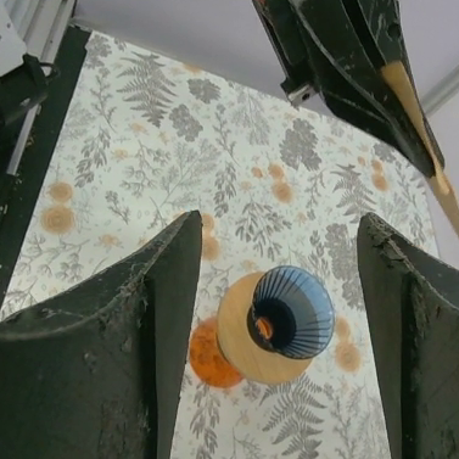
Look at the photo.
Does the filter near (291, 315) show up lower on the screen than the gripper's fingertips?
yes
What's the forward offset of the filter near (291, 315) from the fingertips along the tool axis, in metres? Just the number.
0.13
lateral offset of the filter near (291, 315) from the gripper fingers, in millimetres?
right by 11
